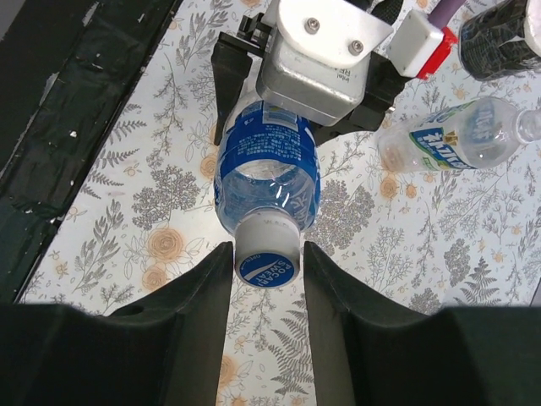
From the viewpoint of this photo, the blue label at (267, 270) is 0.143 m away.
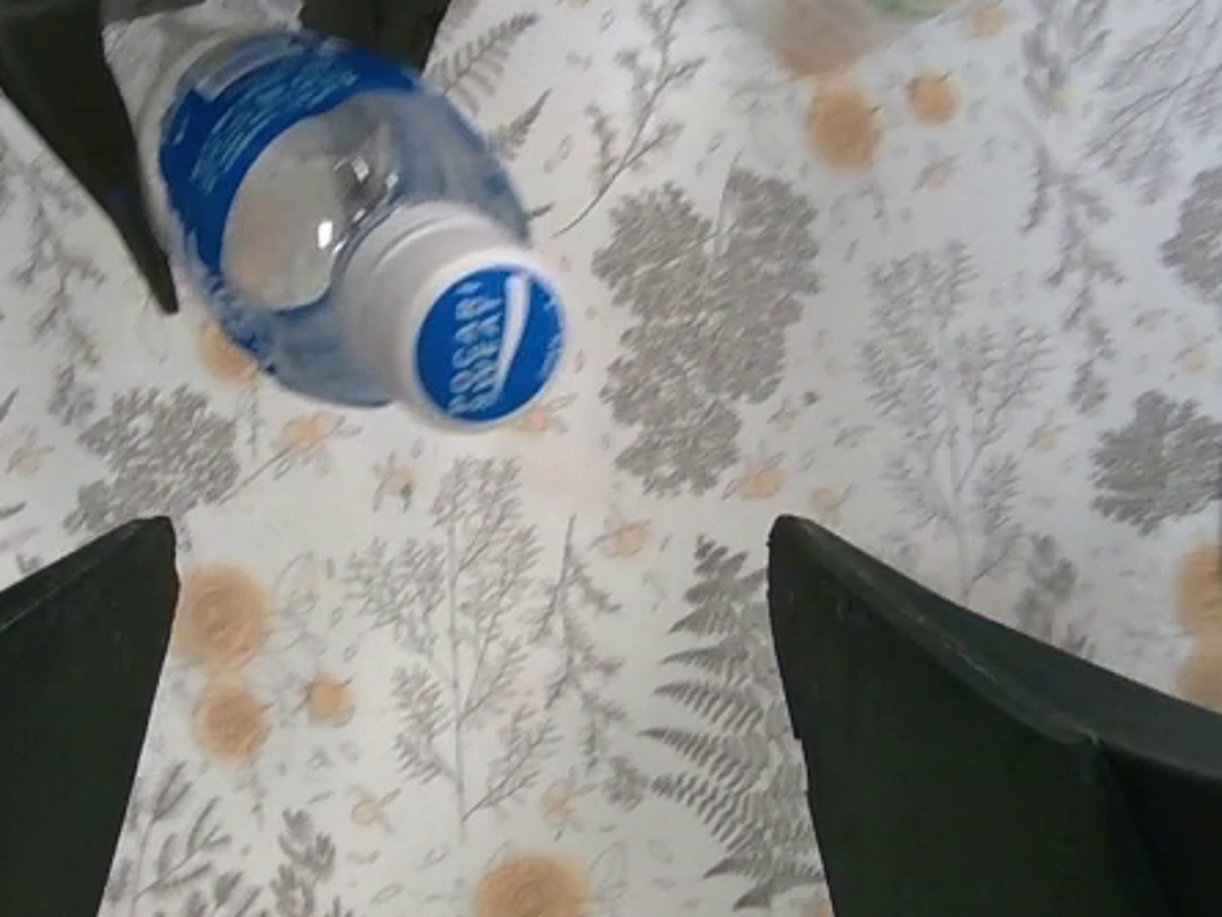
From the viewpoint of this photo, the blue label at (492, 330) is 0.157 m away.
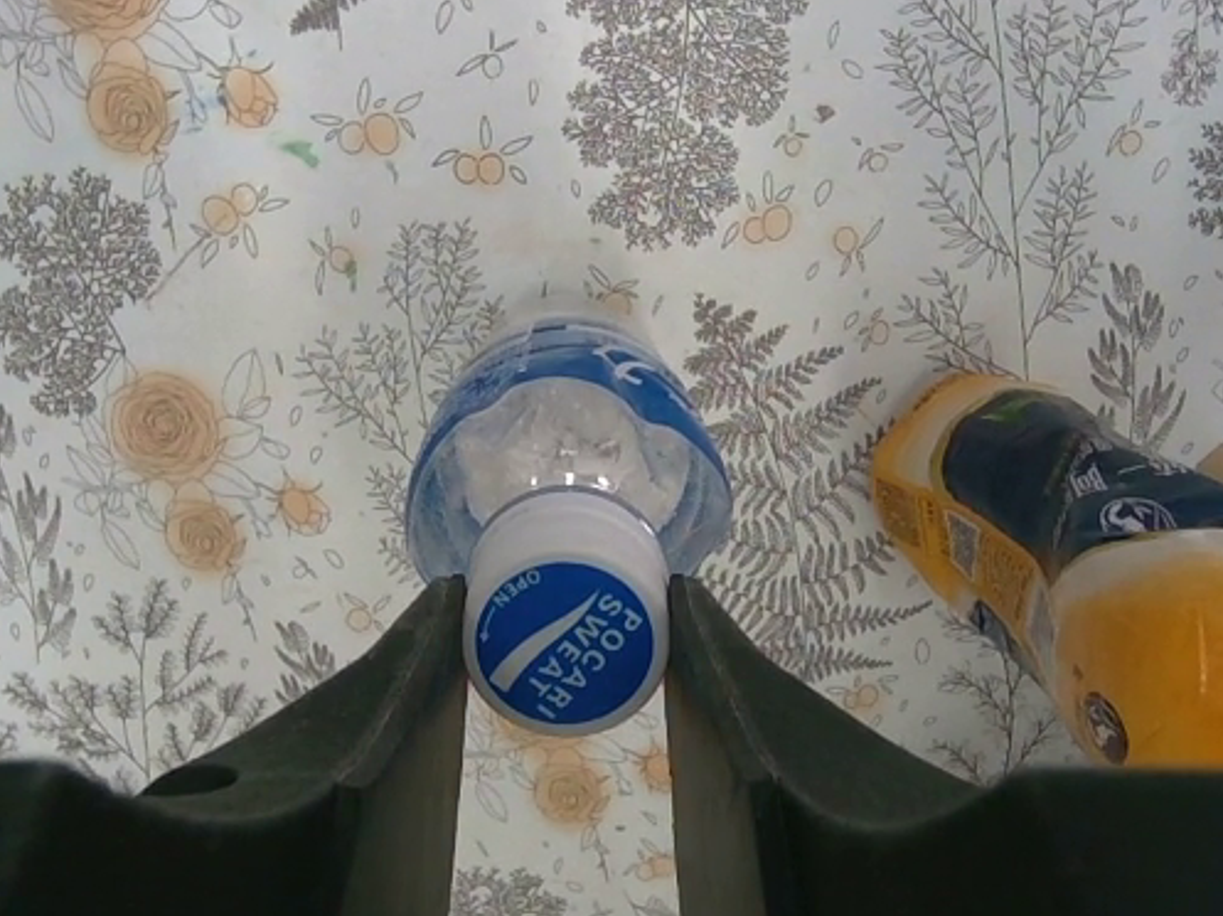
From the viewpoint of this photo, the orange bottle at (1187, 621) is 0.176 m away.
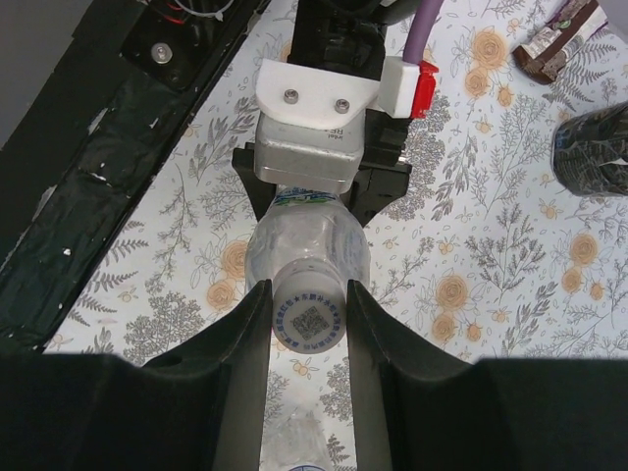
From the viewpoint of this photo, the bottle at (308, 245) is 0.167 m away.
